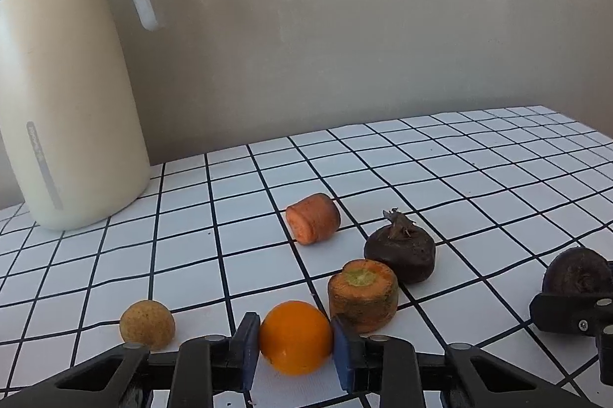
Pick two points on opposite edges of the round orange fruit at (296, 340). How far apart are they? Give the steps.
Physical span ≈ 3.0 cm
Opposite edges: (296, 300), (296, 376)
Apparent span = 376 - 300 = 76 px
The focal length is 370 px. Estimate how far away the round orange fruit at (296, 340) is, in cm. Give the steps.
Distance from the camera = focal length * physical span / apparent span = 370 * 3.0 / 76 = 14.6 cm
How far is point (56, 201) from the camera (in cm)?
26.3
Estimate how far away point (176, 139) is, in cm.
40.8
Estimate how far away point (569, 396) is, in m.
0.059
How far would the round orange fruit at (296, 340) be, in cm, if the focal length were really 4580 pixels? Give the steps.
Distance from the camera = focal length * physical span / apparent span = 4580 * 3.0 / 76 = 180.8 cm
